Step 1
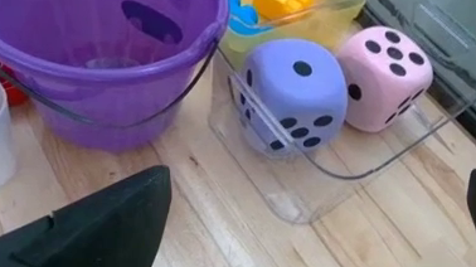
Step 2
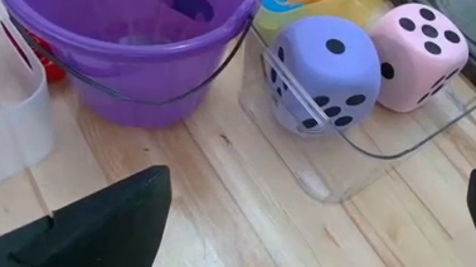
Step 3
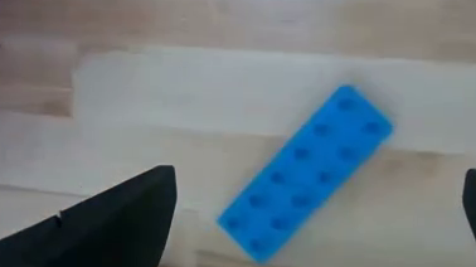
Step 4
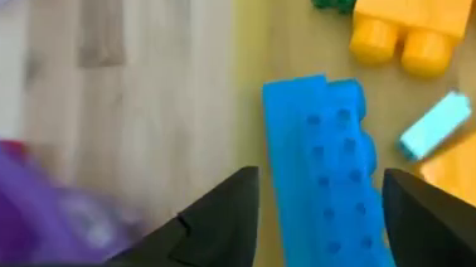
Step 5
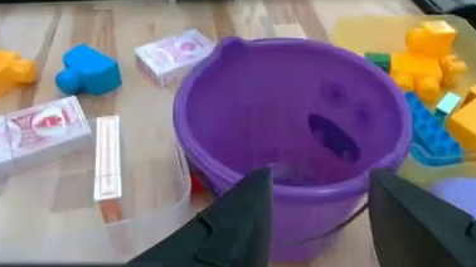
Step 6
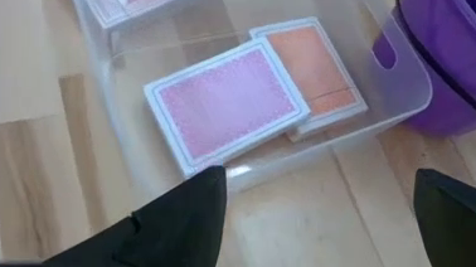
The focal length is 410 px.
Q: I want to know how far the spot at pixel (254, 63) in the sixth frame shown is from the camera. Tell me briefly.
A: Its depth is about 11.0 inches.
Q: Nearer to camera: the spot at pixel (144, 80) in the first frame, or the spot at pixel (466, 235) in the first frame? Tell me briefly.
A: The spot at pixel (144, 80) in the first frame, it seems.
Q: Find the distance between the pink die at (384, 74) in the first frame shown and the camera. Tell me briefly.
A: 14.3 inches.
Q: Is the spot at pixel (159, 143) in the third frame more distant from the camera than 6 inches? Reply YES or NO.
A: YES
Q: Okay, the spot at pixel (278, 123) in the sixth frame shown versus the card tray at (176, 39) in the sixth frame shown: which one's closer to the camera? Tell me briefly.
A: The spot at pixel (278, 123) in the sixth frame shown sits closer.
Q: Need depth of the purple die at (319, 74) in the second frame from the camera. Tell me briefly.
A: I'd say 12.4 inches.
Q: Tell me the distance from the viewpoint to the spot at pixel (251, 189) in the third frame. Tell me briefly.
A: Estimated at 8.2 inches.
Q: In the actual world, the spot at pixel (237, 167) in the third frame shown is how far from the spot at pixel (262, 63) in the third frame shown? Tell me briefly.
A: I'd say 2.2 inches.
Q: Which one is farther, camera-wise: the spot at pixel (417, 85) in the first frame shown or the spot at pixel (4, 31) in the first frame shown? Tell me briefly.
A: The farther one is the spot at pixel (417, 85) in the first frame shown.
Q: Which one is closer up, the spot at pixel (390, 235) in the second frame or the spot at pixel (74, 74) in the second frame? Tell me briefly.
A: The spot at pixel (74, 74) in the second frame, I think.
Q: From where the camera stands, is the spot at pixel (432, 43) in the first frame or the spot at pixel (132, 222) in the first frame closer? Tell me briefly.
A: It looks like the spot at pixel (132, 222) in the first frame is nearer.
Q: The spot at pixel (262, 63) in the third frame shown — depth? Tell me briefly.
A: 8.3 inches from the camera.
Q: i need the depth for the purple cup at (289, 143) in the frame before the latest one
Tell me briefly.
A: Its depth is about 15.5 inches.
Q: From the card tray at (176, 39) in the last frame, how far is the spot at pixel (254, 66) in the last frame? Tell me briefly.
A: About 2.9 inches apart.
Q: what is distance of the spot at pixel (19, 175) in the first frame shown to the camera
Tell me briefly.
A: About 13.2 inches from the camera.
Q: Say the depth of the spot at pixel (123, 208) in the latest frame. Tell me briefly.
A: Depth: 10.2 inches.
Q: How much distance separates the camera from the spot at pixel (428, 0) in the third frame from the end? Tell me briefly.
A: Roughly 8.6 inches.
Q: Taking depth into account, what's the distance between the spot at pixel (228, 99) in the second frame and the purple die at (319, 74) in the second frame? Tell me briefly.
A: Around 4.2 inches, point to point.
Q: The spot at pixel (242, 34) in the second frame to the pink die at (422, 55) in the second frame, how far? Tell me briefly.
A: Around 7.3 inches.
